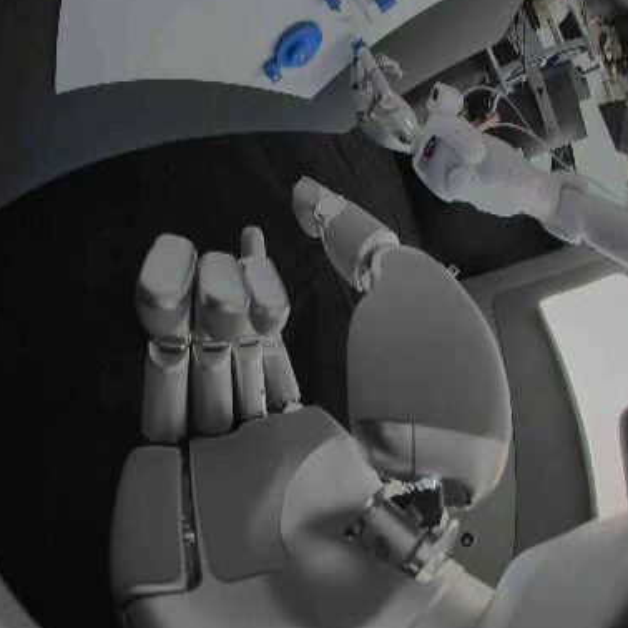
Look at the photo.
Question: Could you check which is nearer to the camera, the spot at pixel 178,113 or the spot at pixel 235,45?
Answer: the spot at pixel 235,45

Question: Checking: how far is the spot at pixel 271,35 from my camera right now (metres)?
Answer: approx. 0.161m

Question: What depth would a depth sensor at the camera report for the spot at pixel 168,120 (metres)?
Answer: approx. 0.198m

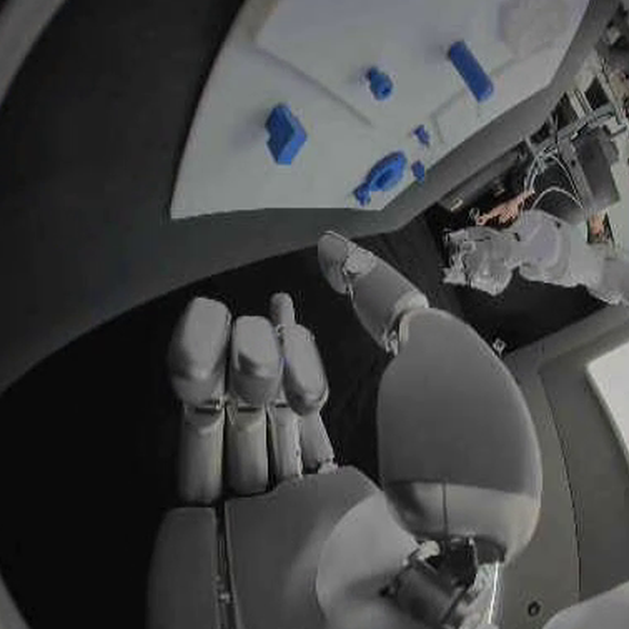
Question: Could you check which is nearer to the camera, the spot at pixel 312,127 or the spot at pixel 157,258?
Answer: the spot at pixel 312,127

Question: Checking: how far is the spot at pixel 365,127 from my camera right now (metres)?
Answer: approx. 0.178m

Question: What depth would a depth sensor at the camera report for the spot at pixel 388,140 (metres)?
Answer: approx. 0.217m

